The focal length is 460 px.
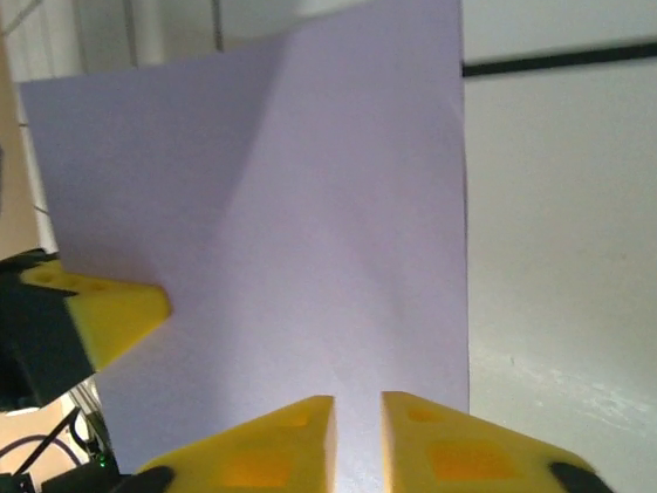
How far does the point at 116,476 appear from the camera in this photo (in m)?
0.454

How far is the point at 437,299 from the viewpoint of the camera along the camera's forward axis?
0.129 meters

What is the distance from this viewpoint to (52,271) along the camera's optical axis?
21.7cm

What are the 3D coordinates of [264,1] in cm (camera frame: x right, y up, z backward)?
(-2.3, 8.8, -16.6)

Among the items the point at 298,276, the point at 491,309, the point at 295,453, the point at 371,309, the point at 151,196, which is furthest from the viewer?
the point at 151,196

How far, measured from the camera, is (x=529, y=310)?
0.108 m

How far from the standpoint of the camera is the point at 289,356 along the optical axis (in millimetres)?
194

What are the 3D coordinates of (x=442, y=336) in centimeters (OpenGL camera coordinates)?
(3.2, -2.6, -13.1)

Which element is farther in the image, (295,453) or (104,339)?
(104,339)

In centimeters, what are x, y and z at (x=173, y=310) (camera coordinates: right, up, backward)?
(-7.3, -3.0, -22.0)

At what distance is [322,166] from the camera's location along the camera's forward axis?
157 millimetres

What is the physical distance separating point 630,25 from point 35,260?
9.96 inches

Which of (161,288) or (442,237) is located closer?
(442,237)

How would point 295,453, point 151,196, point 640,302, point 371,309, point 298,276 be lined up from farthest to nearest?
point 151,196 → point 298,276 → point 371,309 → point 640,302 → point 295,453

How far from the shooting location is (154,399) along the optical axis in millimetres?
233

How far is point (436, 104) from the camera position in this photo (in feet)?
0.389

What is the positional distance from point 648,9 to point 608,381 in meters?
0.074

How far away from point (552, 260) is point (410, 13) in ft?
0.237

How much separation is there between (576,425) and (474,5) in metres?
0.101

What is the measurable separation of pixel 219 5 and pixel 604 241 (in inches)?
6.66

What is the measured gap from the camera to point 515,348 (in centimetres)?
11.3

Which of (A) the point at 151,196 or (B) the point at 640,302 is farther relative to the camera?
(A) the point at 151,196

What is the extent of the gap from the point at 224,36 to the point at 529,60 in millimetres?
133
